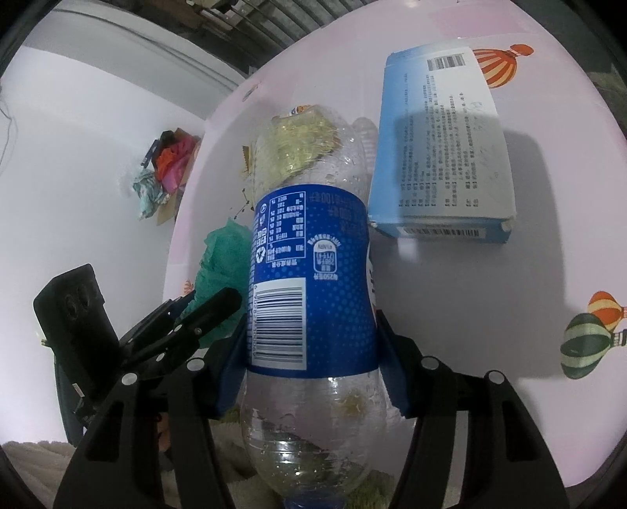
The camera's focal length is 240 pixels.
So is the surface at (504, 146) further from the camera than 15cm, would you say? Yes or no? no
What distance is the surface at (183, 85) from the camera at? about 83.9cm
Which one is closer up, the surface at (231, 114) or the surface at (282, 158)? the surface at (282, 158)
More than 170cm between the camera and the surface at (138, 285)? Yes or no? no
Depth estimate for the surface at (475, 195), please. about 8.5cm
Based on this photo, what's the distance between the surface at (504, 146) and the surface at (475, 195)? about 3.3cm
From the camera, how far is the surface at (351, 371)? about 8.6cm
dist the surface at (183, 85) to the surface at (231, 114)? about 84.3cm
